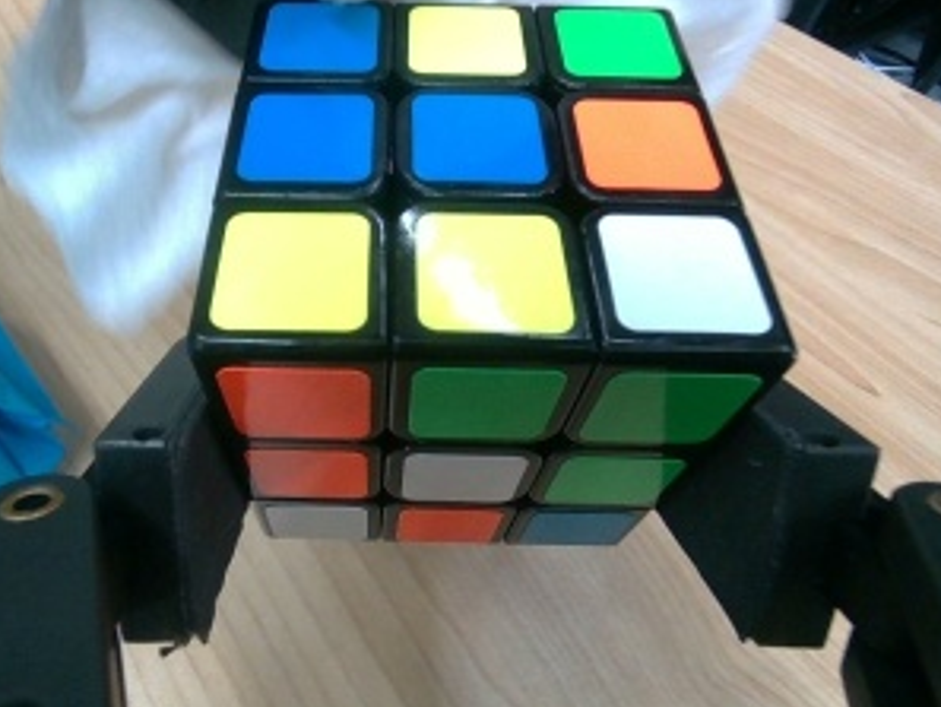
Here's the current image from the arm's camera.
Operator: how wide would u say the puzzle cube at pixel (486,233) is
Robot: I'd put it at 4.9 centimetres.
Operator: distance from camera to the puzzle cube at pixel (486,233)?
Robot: 6.1 centimetres, roughly.
